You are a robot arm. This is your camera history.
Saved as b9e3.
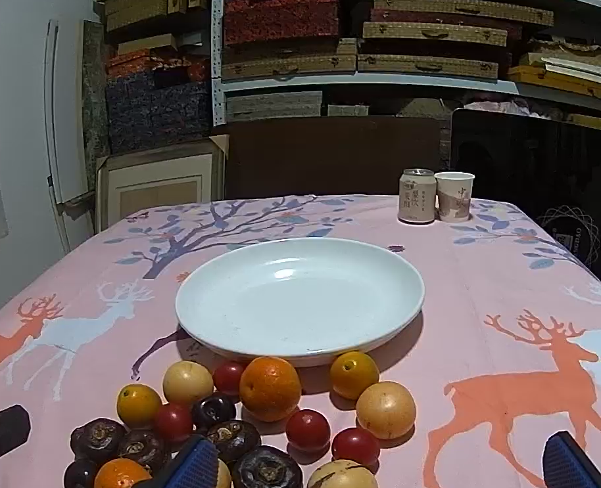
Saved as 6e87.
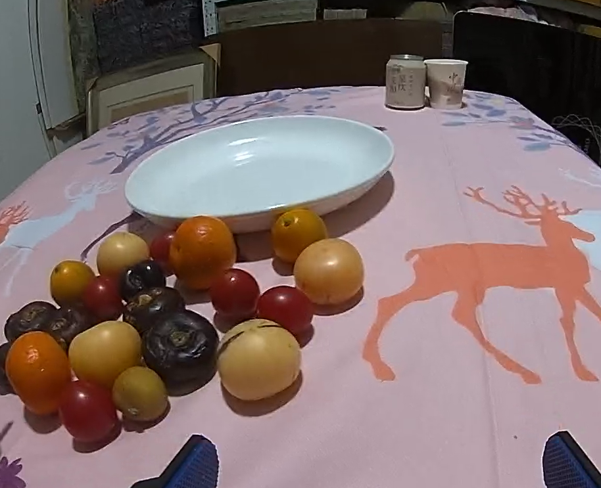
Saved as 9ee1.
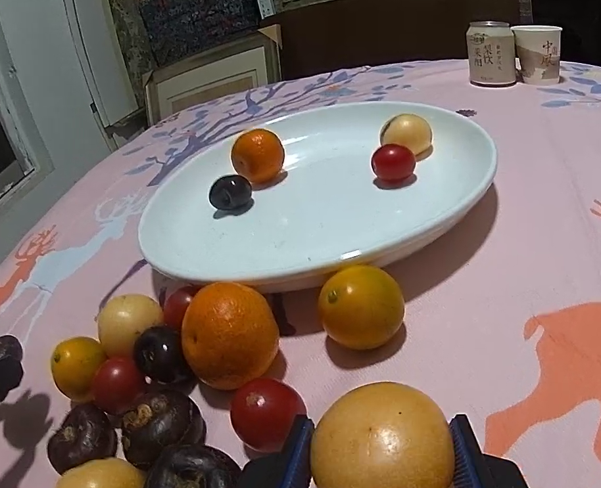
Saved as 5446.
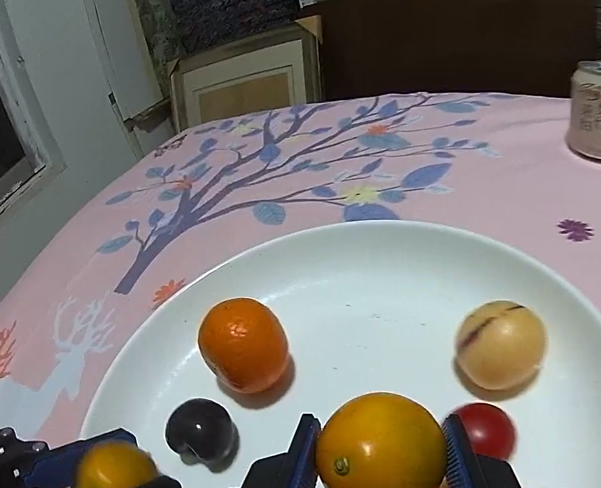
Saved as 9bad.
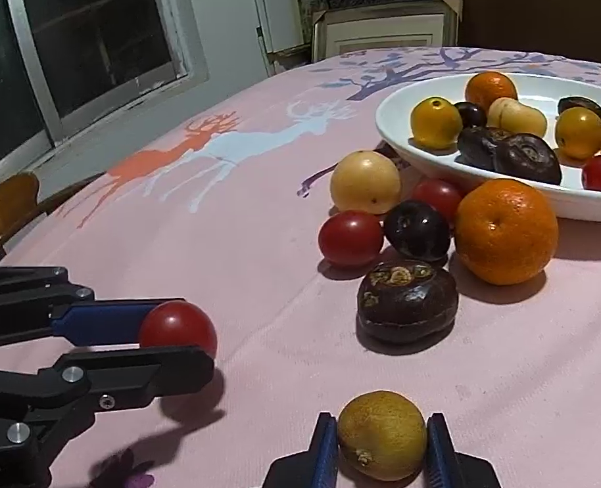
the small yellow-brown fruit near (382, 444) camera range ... 10.0 centimetres
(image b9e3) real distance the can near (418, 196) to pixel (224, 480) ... 57.6 centimetres
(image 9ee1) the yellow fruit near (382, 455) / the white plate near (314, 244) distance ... 16.3 centimetres
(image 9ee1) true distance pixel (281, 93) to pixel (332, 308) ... 57.9 centimetres
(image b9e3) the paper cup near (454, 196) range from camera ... 67.0 centimetres
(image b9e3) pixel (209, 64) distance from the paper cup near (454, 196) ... 133.1 centimetres
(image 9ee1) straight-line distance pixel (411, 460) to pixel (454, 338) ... 8.9 centimetres
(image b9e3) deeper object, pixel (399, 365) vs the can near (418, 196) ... The can near (418, 196)
